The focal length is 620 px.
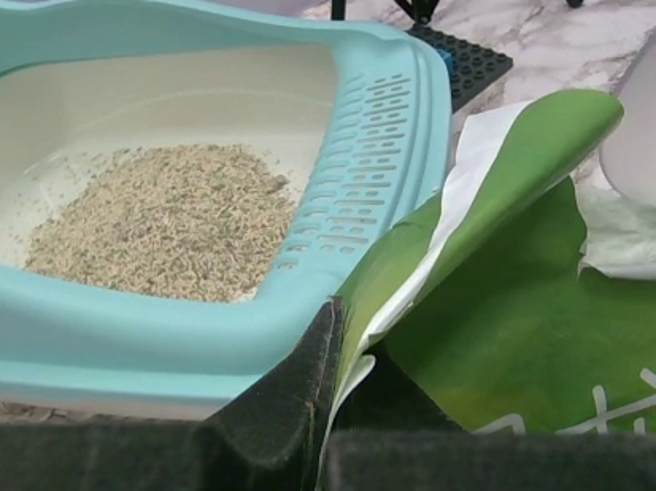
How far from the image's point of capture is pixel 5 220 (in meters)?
0.607

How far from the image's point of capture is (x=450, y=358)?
143 mm

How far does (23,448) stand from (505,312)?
125 mm

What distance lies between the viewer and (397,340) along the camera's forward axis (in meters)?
0.136

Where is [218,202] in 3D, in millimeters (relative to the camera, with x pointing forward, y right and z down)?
(520, -89, -35)

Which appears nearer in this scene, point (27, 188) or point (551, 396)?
point (551, 396)

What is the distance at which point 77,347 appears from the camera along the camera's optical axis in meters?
0.333

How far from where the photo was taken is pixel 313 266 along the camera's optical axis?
0.334 m

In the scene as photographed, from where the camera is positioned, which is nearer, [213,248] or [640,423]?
[640,423]

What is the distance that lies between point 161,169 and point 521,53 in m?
0.361

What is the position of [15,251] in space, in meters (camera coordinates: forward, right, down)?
(0.575, -0.279, 0.006)

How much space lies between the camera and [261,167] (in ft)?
1.848

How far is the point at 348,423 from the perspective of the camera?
82 mm

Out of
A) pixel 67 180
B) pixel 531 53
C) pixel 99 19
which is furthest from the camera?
pixel 67 180

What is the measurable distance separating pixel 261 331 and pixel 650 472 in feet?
0.921

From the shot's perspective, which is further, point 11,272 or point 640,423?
point 11,272

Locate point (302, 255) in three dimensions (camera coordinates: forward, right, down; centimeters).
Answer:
(34.5, -1.3, 0.5)

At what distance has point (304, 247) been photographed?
351mm

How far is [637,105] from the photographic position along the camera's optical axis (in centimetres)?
15.9

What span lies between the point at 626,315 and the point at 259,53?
431 mm

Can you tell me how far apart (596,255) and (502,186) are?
0.201ft

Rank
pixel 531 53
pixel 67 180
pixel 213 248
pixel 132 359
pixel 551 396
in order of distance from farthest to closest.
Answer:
pixel 67 180
pixel 531 53
pixel 213 248
pixel 132 359
pixel 551 396

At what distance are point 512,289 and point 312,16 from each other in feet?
2.186
